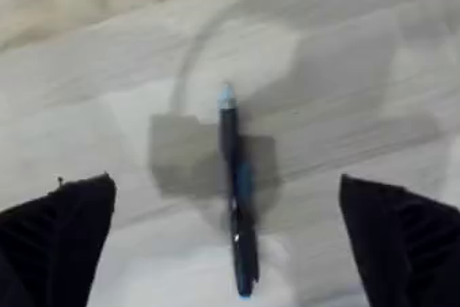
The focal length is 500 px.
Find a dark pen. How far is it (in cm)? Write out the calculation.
Position in the image: (239, 173)
Edges: (227, 84), (251, 292)
Apparent size = √((251 - 227)² + (292 - 84)²) = 209 px
Actual size ≈ 14.1 cm
Distance from the camera = focal length · actual size / apparent size = 500 · 14.1 / 209 = 33.7 cm
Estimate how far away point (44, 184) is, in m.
0.343
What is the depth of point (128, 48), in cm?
32.7
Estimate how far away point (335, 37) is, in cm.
31.8
